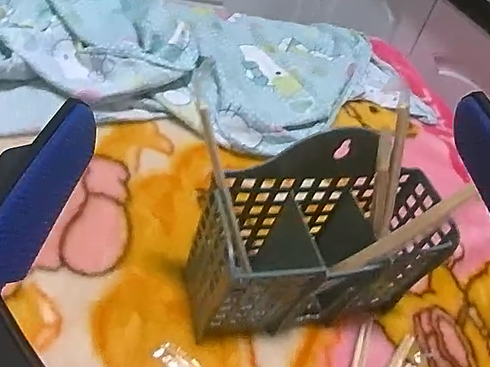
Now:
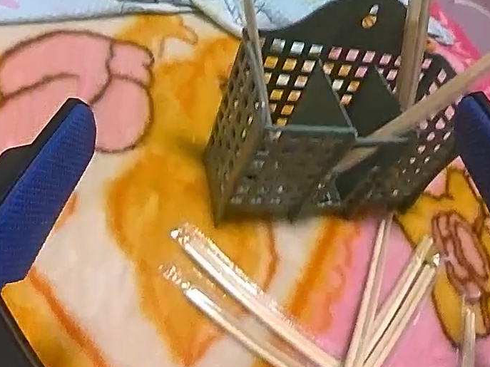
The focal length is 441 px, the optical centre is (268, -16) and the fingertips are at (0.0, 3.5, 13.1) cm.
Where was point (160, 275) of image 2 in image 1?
out of view
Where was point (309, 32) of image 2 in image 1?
[281, 167]
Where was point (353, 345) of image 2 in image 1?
out of view
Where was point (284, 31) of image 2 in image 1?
[255, 170]
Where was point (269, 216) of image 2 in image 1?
[249, 332]
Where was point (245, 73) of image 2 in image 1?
[216, 216]
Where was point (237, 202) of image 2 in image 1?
[216, 324]
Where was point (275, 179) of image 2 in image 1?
[255, 299]
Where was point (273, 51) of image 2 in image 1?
[244, 189]
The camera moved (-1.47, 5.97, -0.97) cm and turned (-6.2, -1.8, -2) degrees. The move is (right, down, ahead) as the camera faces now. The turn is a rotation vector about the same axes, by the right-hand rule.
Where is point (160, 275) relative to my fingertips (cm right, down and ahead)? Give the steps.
Match in image 1: out of view, so can't triangulate
Estimated depth ≈ 22.2 cm
Right of the camera ≈ -6.7 cm
Down from the camera ≈ 18.0 cm
Offset = (right, down, depth) − fingertips = (-6.7, 18.0, 22.2) − (0.0, 3.5, 13.1) = (-6.7, 14.5, 9.1) cm
If I closed now, would that point be between the fingertips? no
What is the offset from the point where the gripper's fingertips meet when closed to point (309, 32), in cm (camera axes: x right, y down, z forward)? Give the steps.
Match in image 1: (281, 167)
Lens distortion: too large to triangulate
Estimated depth ≈ 29.1 cm
Right of the camera = (x − centre x) × depth ÷ focal length = (309 − 268) × 29.1 ÷ 441 = 2.7 cm
Down from the camera = (y − centre y) × depth ÷ focal length = (32 − (-16)) × 29.1 ÷ 441 = 3.2 cm
Offset = (right, down, depth) − fingertips = (2.7, 3.2, 29.1) − (0.0, 3.5, 13.1) = (2.7, -0.3, 16.0) cm
If I closed now, would that point be between the fingertips? no
